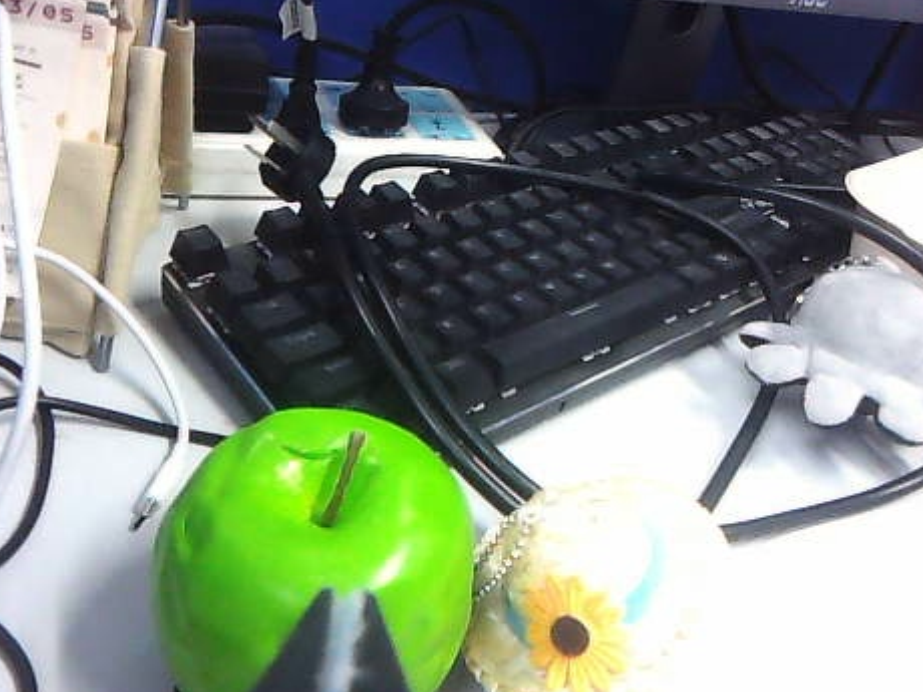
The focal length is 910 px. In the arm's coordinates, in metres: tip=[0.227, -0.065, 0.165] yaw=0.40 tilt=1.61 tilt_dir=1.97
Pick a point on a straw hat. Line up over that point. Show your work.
Straw hat: at (598, 618)
Going straight down, the gripper lands: below the image
Error right in the image ≈ 0.060 m
Error up in the image ≈ 0.089 m
Image right, in the arm's axes = (cos(yaw), sin(yaw)) = (cos(0.40), sin(0.40)) = (0.921, 0.389)
Image up, in the arm's axes = (-sin(yaw), cos(yaw)) = (-0.389, 0.921)
Move = error right × image right + error up × image up = 0.060 × (0.921, 0.389) + 0.089 × (-0.389, 0.921) = (0.021, 0.105) m
Goal = tip + move = (0.227, -0.065) + (0.021, 0.105) = (0.248, 0.040) m
Distance to move = √(0.021² + 0.105²) = 0.107 m
Lined up already (within 0.02 m)? 0.107 ≥ 0.02, so no
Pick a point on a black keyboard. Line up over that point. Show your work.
Black keyboard: at (528, 269)
Going straight down, the gripper lands: below the image
Error right in the image ≈ 0.061 m
Error up in the image ≈ 0.278 m
Image right, in the arm's axes = (cos(yaw), sin(yaw)) = (cos(0.40), sin(0.40)) = (0.921, 0.389)
Image up, in the arm's axes = (-sin(yaw), cos(yaw)) = (-0.389, 0.921)
Move = error right × image right + error up × image up = 0.061 × (0.921, 0.389) + 0.278 × (-0.389, 0.921) = (-0.052, 0.280) m
Goal = tip + move = (0.227, -0.065) + (-0.052, 0.280) = (0.175, 0.215) m
Distance to move = √((-0.052)² + 0.280²) = 0.285 m
Lined up already (within 0.02 m)? 0.285 ≥ 0.02, so no
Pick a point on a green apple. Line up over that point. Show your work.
Green apple: at (314, 558)
Going straight down, the gripper lands: below the image
Error right in the image ≈ -0.008 m
Error up in the image ≈ 0.083 m
Image right, in the arm's axes = (cos(yaw), sin(yaw)) = (cos(0.40), sin(0.40)) = (0.921, 0.389)
Image up, in the arm's axes = (-sin(yaw), cos(yaw)) = (-0.389, 0.921)
Move = error right × image right + error up × image up = -0.008 × (0.921, 0.389) + 0.083 × (-0.389, 0.921) = (-0.040, 0.073) m
Goal = tip + move = (0.227, -0.065) + (-0.040, 0.073) = (0.187, 0.008) m
Distance to move = √((-0.040)² + 0.073²) = 0.083 m
Lined up already (within 0.02 m)? 0.083 ≥ 0.02, so no
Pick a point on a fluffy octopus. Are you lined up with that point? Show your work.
Fluffy octopus: at (853, 352)
Going straight down, the gripper lands: below the image
Error right in the image ≈ 0.185 m
Error up in the image ≈ 0.231 m
Image right, in the arm's axes = (cos(yaw), sin(yaw)) = (cos(0.40), sin(0.40)) = (0.921, 0.389)
Image up, in the arm's axes = (-sin(yaw), cos(yaw)) = (-0.389, 0.921)
Move = error right × image right + error up × image up = 0.185 × (0.921, 0.389) + 0.231 × (-0.389, 0.921) = (0.081, 0.285) m
Goal = tip + move = (0.227, -0.065) + (0.081, 0.285) = (0.308, 0.220) m
Distance to move = √(0.081² + 0.285²) = 0.296 m
Lined up (within 0.02 m)? 0.296 ≥ 0.02, so no
